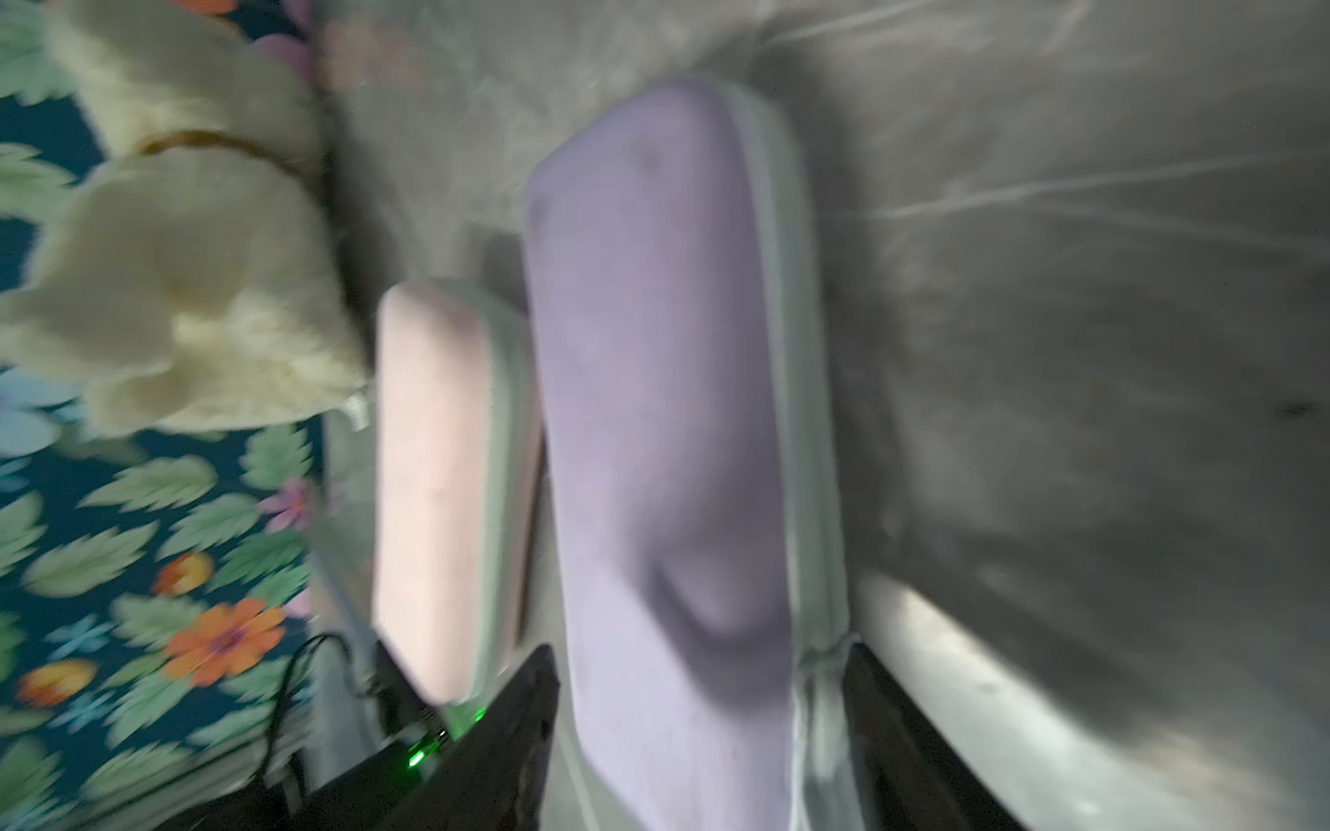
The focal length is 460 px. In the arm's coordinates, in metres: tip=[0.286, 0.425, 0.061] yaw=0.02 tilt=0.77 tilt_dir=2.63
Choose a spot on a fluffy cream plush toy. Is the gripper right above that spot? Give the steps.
Fluffy cream plush toy: pixel (177, 301)
Spot straight below the gripper: (715, 649)
Error right in the image ≈ -0.320 m
Error up in the image ≈ 0.085 m
Image right, in the arm's axes = (cos(yaw), sin(yaw)) = (cos(0.02), sin(0.02)) = (1.000, 0.020)
Image up, in the arm's axes = (-sin(yaw), cos(yaw)) = (-0.020, 1.000)
Move = error right × image right + error up × image up = -0.320 × (1.000, 0.020) + 0.085 × (-0.020, 1.000) = (-0.322, 0.079) m
Goal = tip + move = (0.286, 0.425) + (-0.322, 0.079) = (-0.036, 0.504) m
Length of the move = √((-0.322)² + 0.079²) = 0.332 m
Lined up (within 0.02 m)? 0.332 ≥ 0.02, so no
